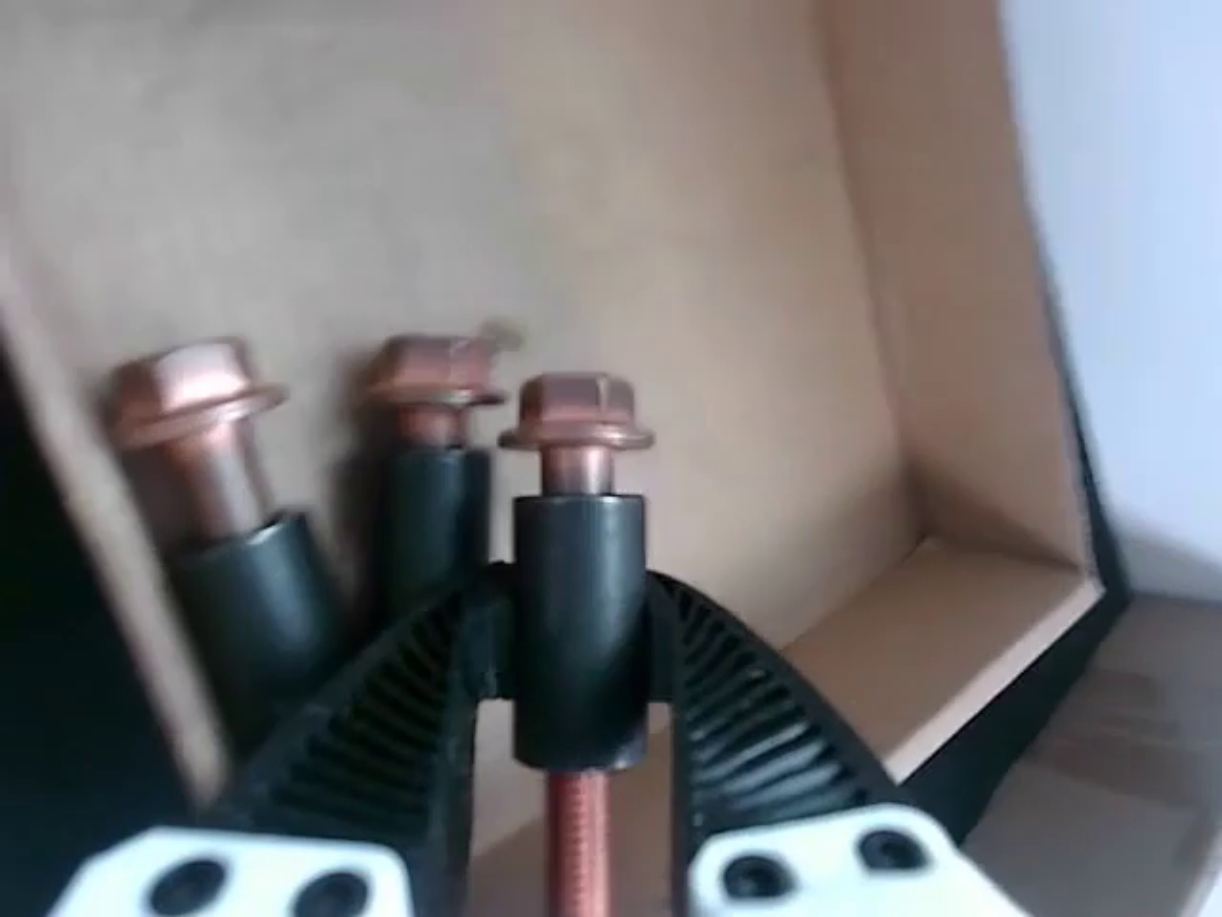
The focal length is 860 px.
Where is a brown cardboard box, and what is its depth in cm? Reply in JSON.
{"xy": [753, 209], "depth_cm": 17.8}
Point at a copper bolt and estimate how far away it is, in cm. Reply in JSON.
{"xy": [188, 400], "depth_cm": 11.1}
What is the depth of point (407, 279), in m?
0.139
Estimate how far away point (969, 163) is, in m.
0.167
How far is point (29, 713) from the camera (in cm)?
11.4
